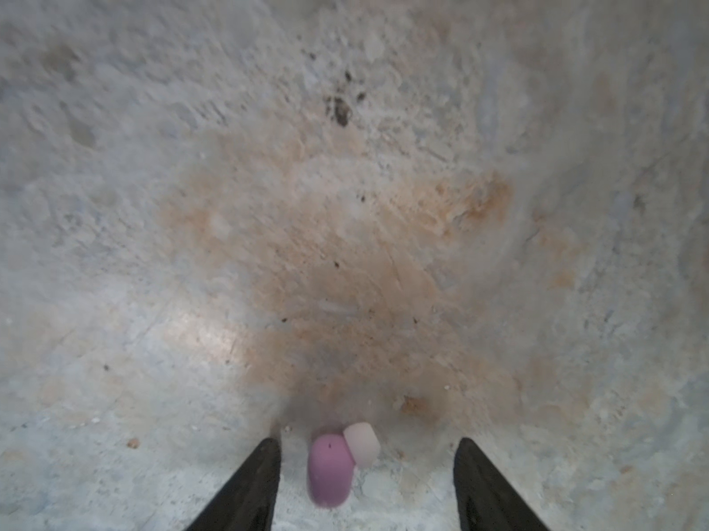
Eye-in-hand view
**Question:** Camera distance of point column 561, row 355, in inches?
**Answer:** I'd estimate 3.8in.

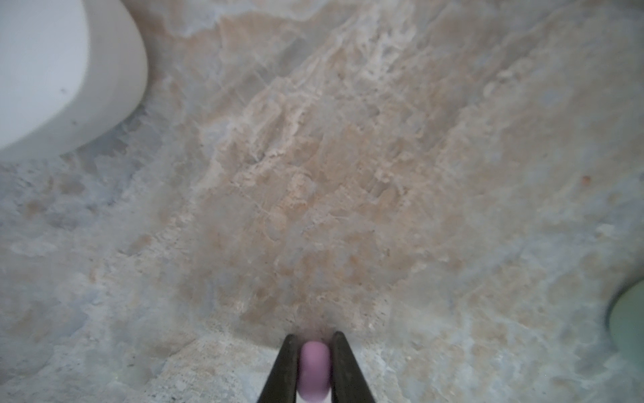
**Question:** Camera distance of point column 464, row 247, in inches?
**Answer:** I'd estimate 3.4in.

